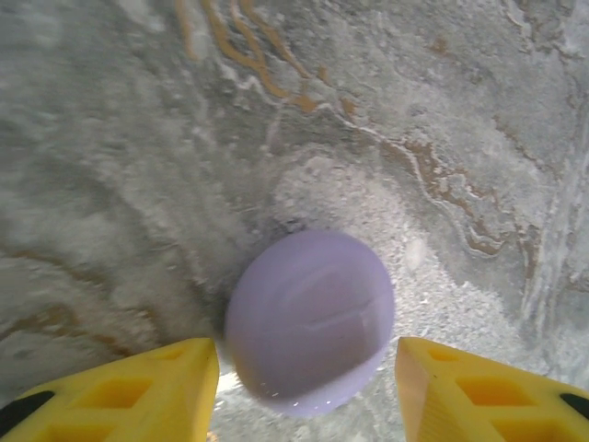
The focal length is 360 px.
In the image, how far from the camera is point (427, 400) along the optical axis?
0.071 m

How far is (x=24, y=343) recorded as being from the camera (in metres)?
0.071

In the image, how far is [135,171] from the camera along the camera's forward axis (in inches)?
3.09

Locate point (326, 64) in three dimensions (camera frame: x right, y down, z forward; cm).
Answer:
(0.8, -4.4, 10.2)

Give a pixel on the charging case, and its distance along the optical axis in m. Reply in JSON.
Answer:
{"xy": [310, 321], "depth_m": 0.082}

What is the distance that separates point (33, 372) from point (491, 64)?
17.9 centimetres

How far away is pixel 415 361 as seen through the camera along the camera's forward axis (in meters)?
0.077

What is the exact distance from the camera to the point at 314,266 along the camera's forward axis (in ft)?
0.274

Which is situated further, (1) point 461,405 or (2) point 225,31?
(2) point 225,31

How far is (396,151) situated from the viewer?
12.2cm

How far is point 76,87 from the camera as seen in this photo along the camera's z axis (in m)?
0.070

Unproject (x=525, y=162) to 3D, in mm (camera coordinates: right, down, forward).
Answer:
(108, -28, 172)

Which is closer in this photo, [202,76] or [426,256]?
[202,76]

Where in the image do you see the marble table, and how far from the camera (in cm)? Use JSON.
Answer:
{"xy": [138, 138], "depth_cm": 7.8}

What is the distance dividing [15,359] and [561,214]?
0.247m

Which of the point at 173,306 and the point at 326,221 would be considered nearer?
the point at 173,306

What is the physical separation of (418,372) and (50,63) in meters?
0.095

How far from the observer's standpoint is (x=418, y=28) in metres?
0.120
